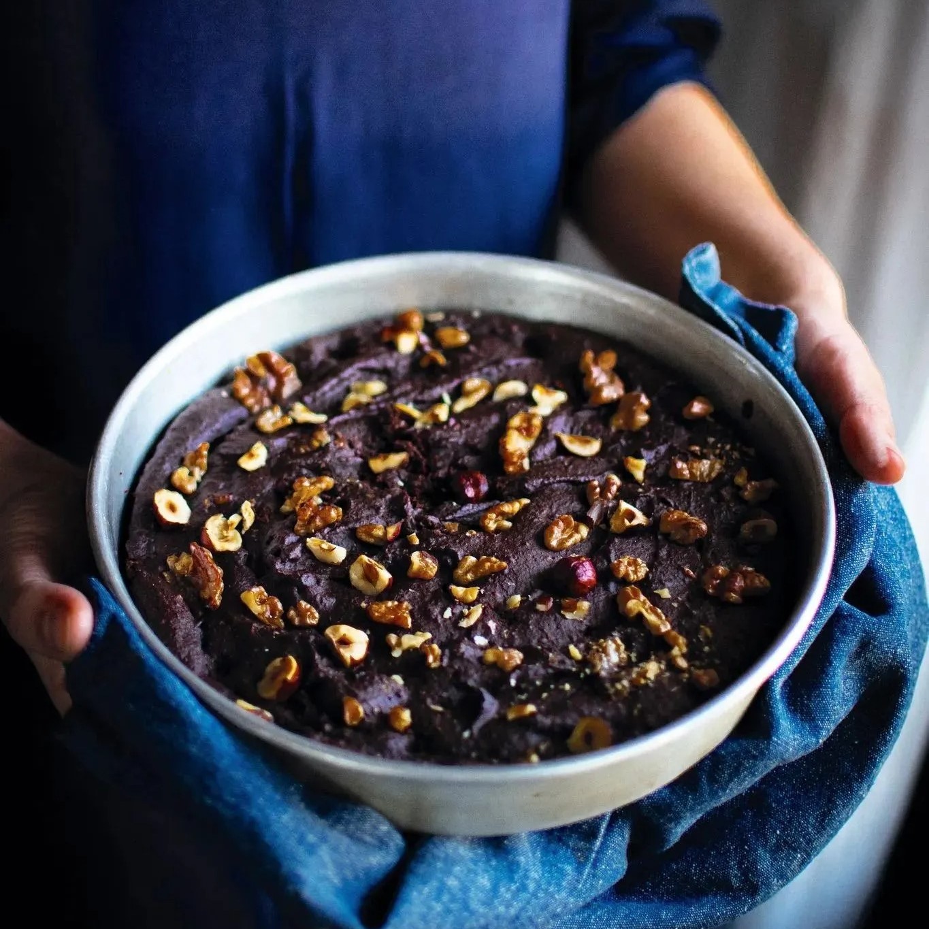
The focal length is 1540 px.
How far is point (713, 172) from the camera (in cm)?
63.6
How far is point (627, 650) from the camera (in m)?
0.491
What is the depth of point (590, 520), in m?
0.527
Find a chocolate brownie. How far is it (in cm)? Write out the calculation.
Pixel: (460, 538)
Opposite edges: (130, 524), (785, 557)
Apparent size = sqrt((785 - 130)**2 + (557 - 524)**2) = 656 px
Real size ~ 22.2 cm
Distance = focal length * real size / apparent size = 1540 * 22.2 / 656 = 52.1 cm
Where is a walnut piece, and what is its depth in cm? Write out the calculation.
Pixel: (735, 582)
Opposite edges: (703, 580), (770, 585)
Apparent size = sqrt((770 - 703)**2 + (585 - 580)**2) = 67 px
Real size ~ 2.2 cm
Distance = focal length * real size / apparent size = 1540 * 2.2 / 67 = 50.6 cm
